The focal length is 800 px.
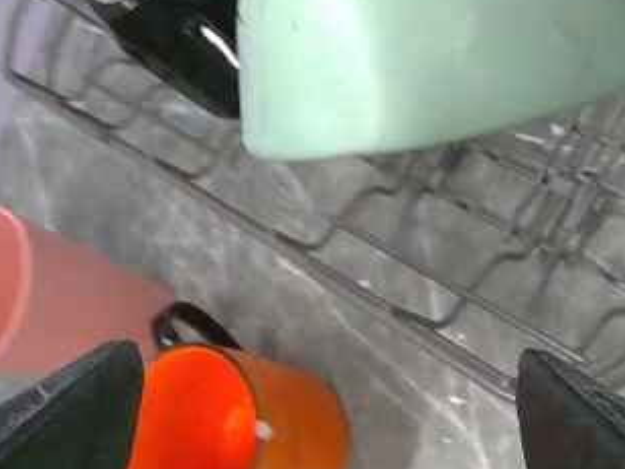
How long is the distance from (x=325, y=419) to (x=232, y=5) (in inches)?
8.78

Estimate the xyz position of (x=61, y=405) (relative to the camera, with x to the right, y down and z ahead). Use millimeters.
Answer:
(-35, 24, 112)

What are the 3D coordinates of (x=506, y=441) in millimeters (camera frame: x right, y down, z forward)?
(91, 97, 366)

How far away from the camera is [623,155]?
0.373 m

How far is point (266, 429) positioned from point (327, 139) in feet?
0.734

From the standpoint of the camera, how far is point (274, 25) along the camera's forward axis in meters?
0.153

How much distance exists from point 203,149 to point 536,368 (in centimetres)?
40.2

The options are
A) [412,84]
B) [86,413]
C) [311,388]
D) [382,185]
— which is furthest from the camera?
[382,185]

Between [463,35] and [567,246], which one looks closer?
[463,35]

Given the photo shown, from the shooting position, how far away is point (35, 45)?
25.74 inches

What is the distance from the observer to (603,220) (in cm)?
36.9

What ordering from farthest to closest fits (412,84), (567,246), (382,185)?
1. (382,185)
2. (567,246)
3. (412,84)

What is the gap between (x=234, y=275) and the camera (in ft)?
1.584

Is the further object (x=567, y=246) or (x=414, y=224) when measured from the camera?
(x=414, y=224)

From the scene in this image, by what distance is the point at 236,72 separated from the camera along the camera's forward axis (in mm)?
441

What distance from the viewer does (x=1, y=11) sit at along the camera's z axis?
0.629m

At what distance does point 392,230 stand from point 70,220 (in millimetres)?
264

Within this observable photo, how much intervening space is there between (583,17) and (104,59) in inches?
20.28

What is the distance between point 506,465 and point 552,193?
0.435ft

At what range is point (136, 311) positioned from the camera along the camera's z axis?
1.501 feet

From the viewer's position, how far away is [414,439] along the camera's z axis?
391mm

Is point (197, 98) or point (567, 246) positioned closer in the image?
point (567, 246)

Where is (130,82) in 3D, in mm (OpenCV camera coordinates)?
(-131, -109, 582)
